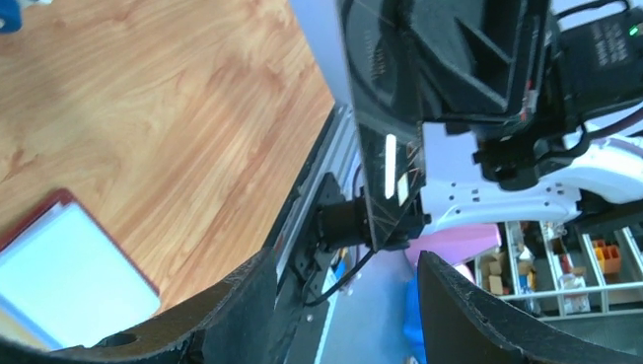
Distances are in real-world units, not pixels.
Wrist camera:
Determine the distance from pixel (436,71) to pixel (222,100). 34.2 centimeters.
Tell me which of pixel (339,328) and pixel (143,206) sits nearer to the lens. Pixel (143,206).
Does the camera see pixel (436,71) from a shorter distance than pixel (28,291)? Yes.
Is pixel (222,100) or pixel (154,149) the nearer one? Pixel (154,149).
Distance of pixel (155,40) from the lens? 39.8 centimeters.
